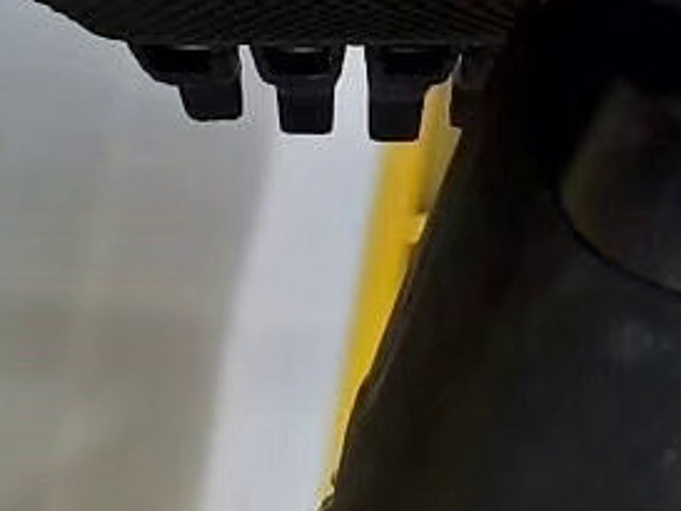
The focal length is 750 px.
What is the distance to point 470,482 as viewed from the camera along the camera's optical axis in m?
0.074

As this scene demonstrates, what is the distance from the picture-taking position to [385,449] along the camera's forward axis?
0.082 m

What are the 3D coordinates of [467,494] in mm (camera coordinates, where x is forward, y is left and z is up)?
(75, -12, -23)

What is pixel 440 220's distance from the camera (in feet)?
0.247

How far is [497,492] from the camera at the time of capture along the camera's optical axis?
0.240ft

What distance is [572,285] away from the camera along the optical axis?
6.3cm

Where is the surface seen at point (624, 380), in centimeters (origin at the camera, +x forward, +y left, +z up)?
(6.5, -2.4, -1.0)

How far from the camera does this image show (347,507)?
9.0cm

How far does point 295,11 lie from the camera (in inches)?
2.99

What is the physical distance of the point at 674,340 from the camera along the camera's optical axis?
6.2cm

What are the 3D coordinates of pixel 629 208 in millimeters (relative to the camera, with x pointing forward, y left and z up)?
(58, -23, 4)

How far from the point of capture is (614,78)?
56mm
